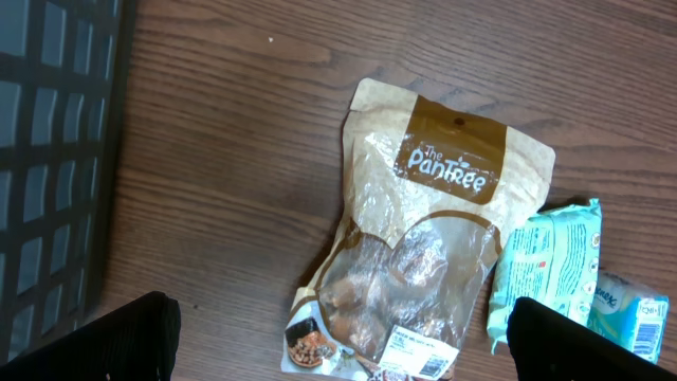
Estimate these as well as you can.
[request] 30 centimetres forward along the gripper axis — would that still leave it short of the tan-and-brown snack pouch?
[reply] no
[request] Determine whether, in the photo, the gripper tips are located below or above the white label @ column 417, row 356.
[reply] above
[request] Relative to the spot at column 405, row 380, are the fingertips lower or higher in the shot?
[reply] higher
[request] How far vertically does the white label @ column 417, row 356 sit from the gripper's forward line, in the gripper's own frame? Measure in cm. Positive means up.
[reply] -14.5
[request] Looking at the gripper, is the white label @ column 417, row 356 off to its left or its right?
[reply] right
